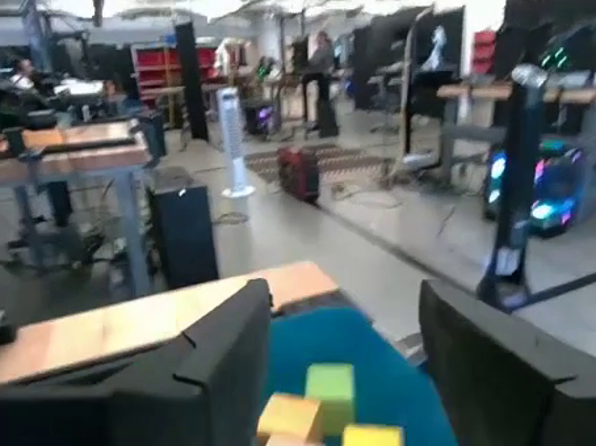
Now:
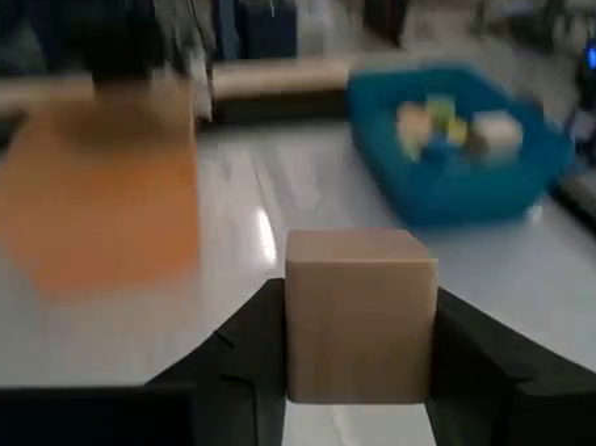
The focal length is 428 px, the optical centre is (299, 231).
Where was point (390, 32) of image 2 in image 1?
[308, 199]
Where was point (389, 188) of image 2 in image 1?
out of view
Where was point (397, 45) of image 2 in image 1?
[318, 207]
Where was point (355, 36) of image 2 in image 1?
[275, 205]
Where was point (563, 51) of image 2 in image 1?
[463, 191]
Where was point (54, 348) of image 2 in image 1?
out of view
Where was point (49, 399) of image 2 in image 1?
on the gripper
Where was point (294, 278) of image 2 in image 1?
moved
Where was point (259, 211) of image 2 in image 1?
out of view
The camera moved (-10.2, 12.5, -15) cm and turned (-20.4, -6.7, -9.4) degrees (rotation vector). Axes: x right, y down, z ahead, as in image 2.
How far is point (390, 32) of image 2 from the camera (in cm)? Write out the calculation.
Match in image 1: (308, 199)
Lens distortion: small
Without the rotation = (308, 199) rotated by (20.4, 6.7, 9.4) degrees = (381, 40)
Parallax in x = 381 - 390 = -9 px, too small to triangulate
Depth by eye ≈ 328.5 cm
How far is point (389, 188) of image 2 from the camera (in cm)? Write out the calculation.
Match in image 1: out of view, so can't triangulate
Depth by eye ≈ 35.0 cm
